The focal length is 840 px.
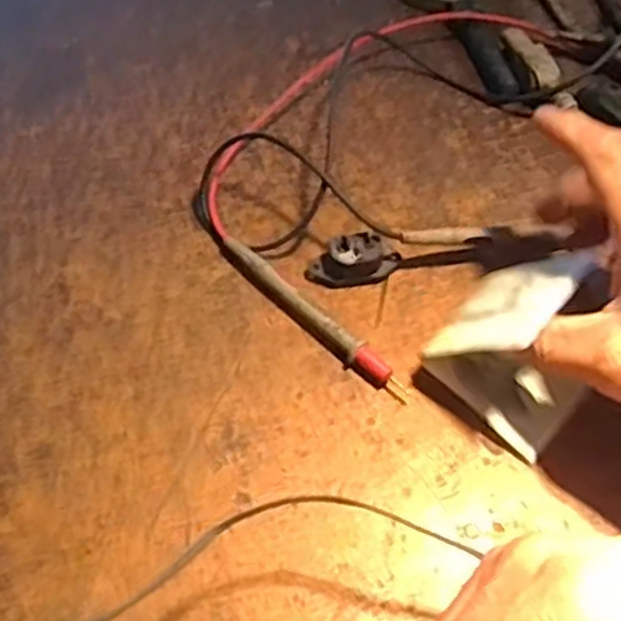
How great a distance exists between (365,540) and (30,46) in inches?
14.38

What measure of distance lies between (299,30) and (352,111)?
77mm

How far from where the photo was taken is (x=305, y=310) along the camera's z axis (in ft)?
1.333

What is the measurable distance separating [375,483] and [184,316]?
0.125 meters

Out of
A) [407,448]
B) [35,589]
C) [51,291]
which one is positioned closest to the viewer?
[35,589]

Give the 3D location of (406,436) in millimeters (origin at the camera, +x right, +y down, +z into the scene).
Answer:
(44, 57, 382)

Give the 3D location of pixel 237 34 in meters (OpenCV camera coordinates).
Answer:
(-0.046, -0.172, 0.527)

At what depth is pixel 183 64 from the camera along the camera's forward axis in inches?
20.10

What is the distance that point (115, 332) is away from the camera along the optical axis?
1.342 ft

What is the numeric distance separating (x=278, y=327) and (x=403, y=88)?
18.2cm

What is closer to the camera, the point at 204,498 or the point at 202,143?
the point at 204,498

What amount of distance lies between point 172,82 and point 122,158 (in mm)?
65

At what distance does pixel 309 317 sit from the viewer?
1.329 feet

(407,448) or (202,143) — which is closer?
(407,448)

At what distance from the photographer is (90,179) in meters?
0.462

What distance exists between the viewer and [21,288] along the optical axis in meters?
0.422

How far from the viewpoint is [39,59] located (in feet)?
1.690

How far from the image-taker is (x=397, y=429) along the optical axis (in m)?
0.383

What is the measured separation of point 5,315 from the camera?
0.413 meters

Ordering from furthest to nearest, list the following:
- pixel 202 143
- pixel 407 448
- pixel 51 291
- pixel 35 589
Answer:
1. pixel 202 143
2. pixel 51 291
3. pixel 407 448
4. pixel 35 589

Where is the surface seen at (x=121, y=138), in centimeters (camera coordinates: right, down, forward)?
(-10.7, -9.7, 47.7)

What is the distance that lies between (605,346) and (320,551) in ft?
0.473

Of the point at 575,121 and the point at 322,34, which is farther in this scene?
the point at 322,34
